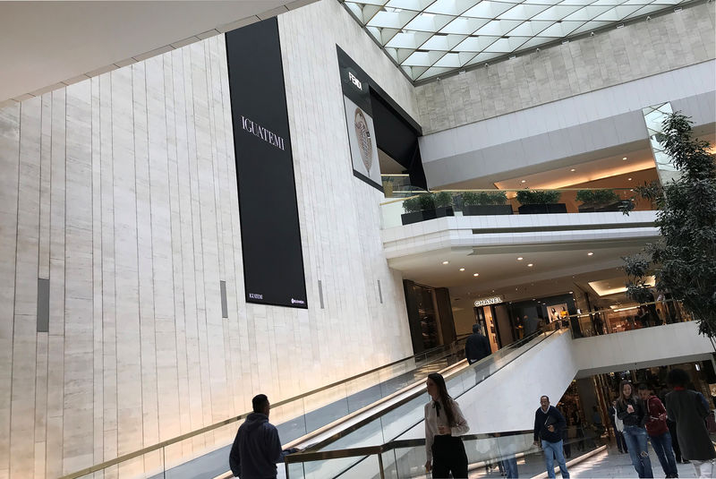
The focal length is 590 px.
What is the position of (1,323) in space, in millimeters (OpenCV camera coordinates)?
(-4192, 989, 6922)

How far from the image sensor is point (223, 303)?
10891mm

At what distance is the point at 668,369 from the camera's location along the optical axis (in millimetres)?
26109

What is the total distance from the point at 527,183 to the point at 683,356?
462 inches

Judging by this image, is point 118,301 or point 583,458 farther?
point 583,458

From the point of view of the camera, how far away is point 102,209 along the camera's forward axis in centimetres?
870

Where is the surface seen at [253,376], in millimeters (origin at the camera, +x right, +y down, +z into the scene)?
(-1989, 2612, 11234)

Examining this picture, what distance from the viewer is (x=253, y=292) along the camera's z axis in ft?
38.7

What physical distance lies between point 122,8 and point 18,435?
197 inches

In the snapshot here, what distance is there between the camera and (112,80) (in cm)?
948

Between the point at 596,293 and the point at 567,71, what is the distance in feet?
53.5

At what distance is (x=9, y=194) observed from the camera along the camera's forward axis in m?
7.36

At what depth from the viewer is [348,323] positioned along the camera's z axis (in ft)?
51.0

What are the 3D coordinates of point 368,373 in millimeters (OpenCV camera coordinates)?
(213, 2777, 12180)

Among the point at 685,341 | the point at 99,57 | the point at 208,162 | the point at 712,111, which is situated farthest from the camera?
the point at 712,111

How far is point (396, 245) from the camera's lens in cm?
1933

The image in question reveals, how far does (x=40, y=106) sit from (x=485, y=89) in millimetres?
22340

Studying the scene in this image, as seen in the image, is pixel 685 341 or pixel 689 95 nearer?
pixel 685 341

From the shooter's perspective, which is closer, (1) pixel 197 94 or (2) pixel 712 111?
(1) pixel 197 94

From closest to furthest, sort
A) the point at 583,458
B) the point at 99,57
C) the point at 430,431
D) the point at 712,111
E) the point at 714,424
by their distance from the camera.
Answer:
the point at 430,431 < the point at 99,57 < the point at 714,424 < the point at 583,458 < the point at 712,111

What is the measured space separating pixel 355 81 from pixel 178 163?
36.9 feet

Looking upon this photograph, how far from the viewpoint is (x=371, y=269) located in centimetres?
1809

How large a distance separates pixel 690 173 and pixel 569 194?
30.0 ft
